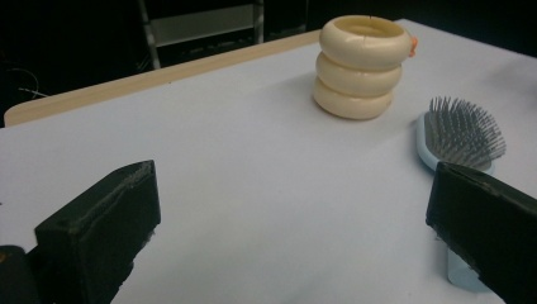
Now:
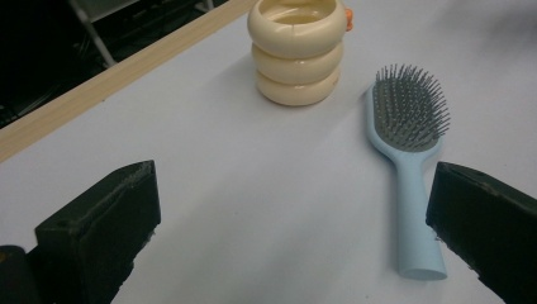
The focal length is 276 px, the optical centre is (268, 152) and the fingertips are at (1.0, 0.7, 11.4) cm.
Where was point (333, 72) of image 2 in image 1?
[388, 94]
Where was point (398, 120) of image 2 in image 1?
[450, 142]
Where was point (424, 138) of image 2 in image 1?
[476, 160]
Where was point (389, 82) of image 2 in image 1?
[443, 109]
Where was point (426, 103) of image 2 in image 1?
[479, 131]
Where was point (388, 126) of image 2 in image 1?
[439, 145]
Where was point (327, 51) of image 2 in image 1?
[388, 69]
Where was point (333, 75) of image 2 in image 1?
[387, 96]
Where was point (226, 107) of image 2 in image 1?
[280, 108]
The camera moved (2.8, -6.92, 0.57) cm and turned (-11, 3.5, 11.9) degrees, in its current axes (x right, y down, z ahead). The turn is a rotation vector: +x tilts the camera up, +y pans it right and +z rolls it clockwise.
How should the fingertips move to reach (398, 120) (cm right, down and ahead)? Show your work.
Same point in image 1: (450, 142)
Lens distortion: small
With the camera's turn undone = (450, 142) rotated by (11, -3.5, -11.9) degrees = (422, 53)
Parallax in y = 53 − 120 = -67 px
Pixels from centre = 53 − 152 = -99 px
Depth = (focal length × move down − pixels from centre × move ahead) ÷ parallax = (276 × (-6.92) − (-99) × 0.57) ÷ (-67) = (-1909.92 − (-56.43)) ÷ (-67) = -1853.49 ÷ (-67) = 27.7 cm
Right of the camera = (x − centre x) × depth ÷ focal length = (398 − 268) × 27.7 ÷ 276 = 13.0 cm
Down from the camera = (y − centre y) × depth ÷ focal length = (120 − 152) × 27.7 ÷ 276 = -3.2 cm
From the fingertips = (right, down, depth) − fingertips = (13.0, -3.2, 27.7) − (1.0, 0.7, 11.4) = (12.0, -3.9, 16.3) cm
Would the fingertips close on that exact spot? no
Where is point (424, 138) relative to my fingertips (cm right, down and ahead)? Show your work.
Same point in image 1: (476, 160)
Lens distortion: small
With the camera's turn undone = (476, 160) rotated by (11, -3.5, -11.9) degrees = (448, 67)
Parallax in y = 67 − 138 = -71 px
Pixels from centre = 67 − 152 = -85 px
Depth = (focal length × move down − pixels from centre × move ahead) ÷ parallax = (276 × (-6.92) − (-85) × 0.57) ÷ (-71) = (-1909.92 − (-48.45)) ÷ (-71) = -1861.47 ÷ (-71) = 26.2 cm
Right of the camera ≈ 15.0 cm
Down from the camera ≈ -1.3 cm
From the fingertips = (right, down, depth) − fingertips = (15.0, -1.3, 26.2) − (1.0, 0.7, 11.4) = (14.0, -2.0, 14.8) cm
Would the fingertips close on that exact spot? no
